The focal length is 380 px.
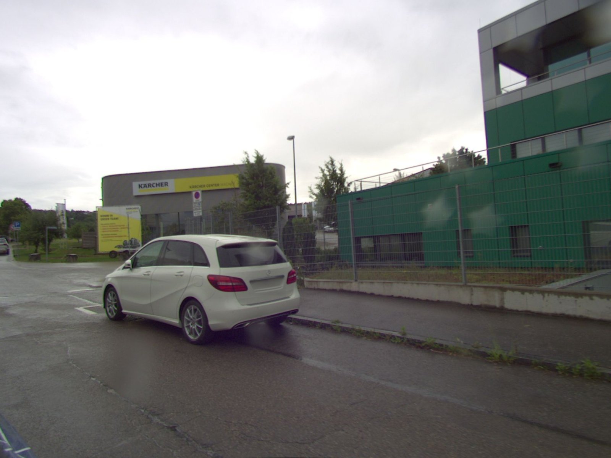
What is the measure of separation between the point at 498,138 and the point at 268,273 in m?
17.6

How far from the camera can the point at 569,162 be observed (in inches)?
477

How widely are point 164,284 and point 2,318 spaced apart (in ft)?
16.0

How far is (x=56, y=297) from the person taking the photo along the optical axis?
11.2 meters

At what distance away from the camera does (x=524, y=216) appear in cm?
1317

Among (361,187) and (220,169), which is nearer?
(361,187)

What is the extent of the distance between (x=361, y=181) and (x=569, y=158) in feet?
30.7

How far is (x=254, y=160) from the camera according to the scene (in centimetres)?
2063

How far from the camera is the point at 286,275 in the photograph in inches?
234

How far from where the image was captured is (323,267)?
9504 millimetres

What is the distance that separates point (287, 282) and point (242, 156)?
15.3 meters

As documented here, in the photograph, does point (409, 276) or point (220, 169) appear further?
point (220, 169)

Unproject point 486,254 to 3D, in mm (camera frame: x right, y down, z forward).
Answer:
(6628, 905, 14204)

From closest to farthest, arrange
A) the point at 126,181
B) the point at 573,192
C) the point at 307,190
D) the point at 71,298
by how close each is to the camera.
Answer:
the point at 71,298
the point at 573,192
the point at 307,190
the point at 126,181

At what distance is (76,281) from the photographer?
16143 mm

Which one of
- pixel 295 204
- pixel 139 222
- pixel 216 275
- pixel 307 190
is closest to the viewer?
pixel 216 275

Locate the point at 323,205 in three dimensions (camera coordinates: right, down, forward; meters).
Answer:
(1.10, -1.44, 23.94)

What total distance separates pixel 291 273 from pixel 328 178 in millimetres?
18990

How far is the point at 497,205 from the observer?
1384cm

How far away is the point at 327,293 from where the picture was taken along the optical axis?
9399mm

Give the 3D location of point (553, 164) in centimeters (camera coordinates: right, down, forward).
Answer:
(803, -204, 1262)

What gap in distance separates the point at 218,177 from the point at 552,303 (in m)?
38.4

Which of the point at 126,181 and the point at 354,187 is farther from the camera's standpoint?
the point at 126,181
